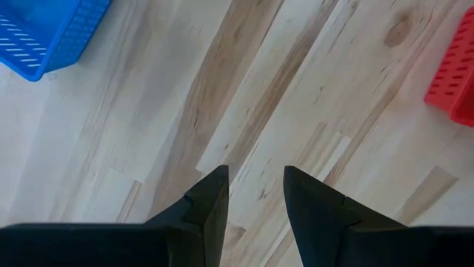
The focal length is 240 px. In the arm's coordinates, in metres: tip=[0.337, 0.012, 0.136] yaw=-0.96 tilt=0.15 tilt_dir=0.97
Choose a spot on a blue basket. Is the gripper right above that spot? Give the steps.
Blue basket: pixel (48, 27)
Going straight down, the gripper lands at: (256, 123)
Error right in the image: about -0.211 m
Error up in the image: about 0.100 m
Image right, in the arm's axes = (cos(yaw), sin(yaw)) = (cos(-0.96), sin(-0.96)) = (0.574, -0.819)
Image up, in the arm's axes = (-sin(yaw), cos(yaw)) = (0.819, 0.574)
Move = error right * image right + error up * image up = -0.211 * (0.574, -0.819) + 0.100 * (0.819, 0.574) = (-0.039, 0.230) m
Goal = tip + move = (0.337, 0.012) + (-0.039, 0.230) = (0.298, 0.242) m
Length of the move = sqrt((-0.039)^2 + 0.230^2) = 0.233 m
Lined up (within 0.02 m)? 0.233 >= 0.02, so no
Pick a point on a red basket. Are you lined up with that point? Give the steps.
Red basket: pixel (449, 95)
Going straight down, the gripper lands at: (256, 123)
Error right in the image: about 0.174 m
Error up in the image: about 0.032 m
Image right, in the arm's axes = (cos(yaw), sin(yaw)) = (cos(-0.96), sin(-0.96)) = (0.574, -0.819)
Image up, in the arm's axes = (-sin(yaw), cos(yaw)) = (0.819, 0.574)
Move = error right * image right + error up * image up = 0.174 * (0.574, -0.819) + 0.032 * (0.819, 0.574) = (0.126, -0.124) m
Goal = tip + move = (0.337, 0.012) + (0.126, -0.124) = (0.463, -0.112) m
Length of the move = sqrt(0.126^2 + (-0.124)^2) = 0.177 m
Lined up (within 0.02 m)? 0.177 >= 0.02, so no
